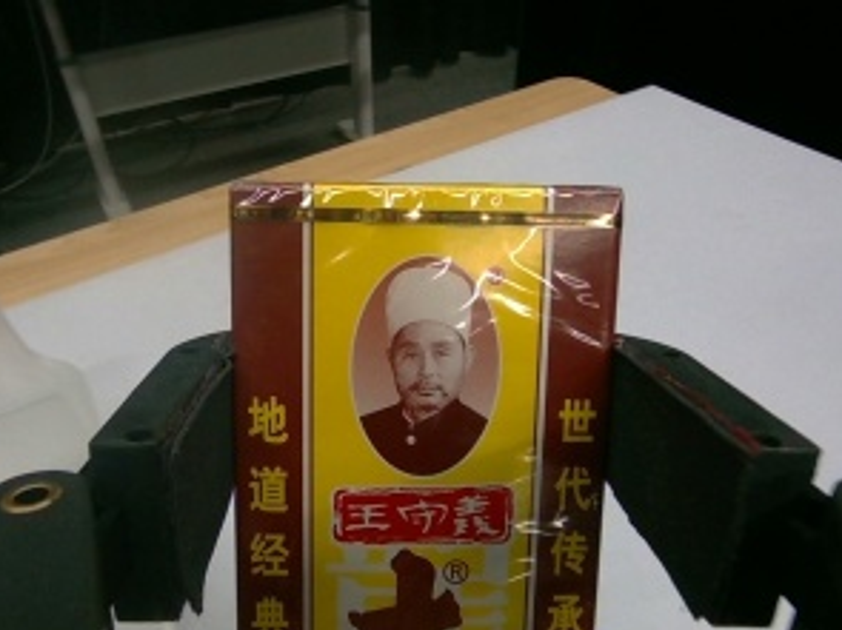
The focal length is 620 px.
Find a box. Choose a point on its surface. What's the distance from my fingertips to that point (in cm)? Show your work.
Where the fingertips would meet: at (412, 383), depth: about 11.4 cm
Box: at (423, 292), depth: about 8.5 cm
Forward = object depth - fingertip depth = 8.5 - 11.4 = -2.9 cm
Right of the fingertips: about -0.1 cm
Down from the fingertips: about -1.4 cm
Straight-line distance = sqrt(forward^2 + right^2 + down^2) = sqrt((-2.9)^2 + (-0.1)^2 + (-1.4)^2) = 3.2 cm
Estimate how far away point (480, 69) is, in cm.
215.5
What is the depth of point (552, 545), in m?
0.094
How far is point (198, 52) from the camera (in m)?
1.448
